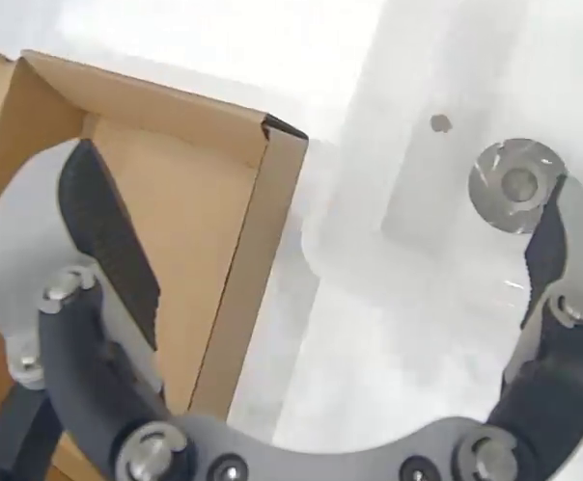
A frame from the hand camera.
Of the round metal flange located at column 516, row 186 and the spot at column 329, row 94, the one in front from the camera's view is the round metal flange located at column 516, row 186.
Looking at the spot at column 110, row 220 and the spot at column 439, row 150, what sits nearer the lens is the spot at column 110, row 220.
In this photo, of the spot at column 197, row 463 and the spot at column 345, row 146, the more distant one is the spot at column 345, row 146.
From the camera's viewpoint, the closer of the spot at column 458, row 303 and the spot at column 242, row 121 is the spot at column 242, row 121.
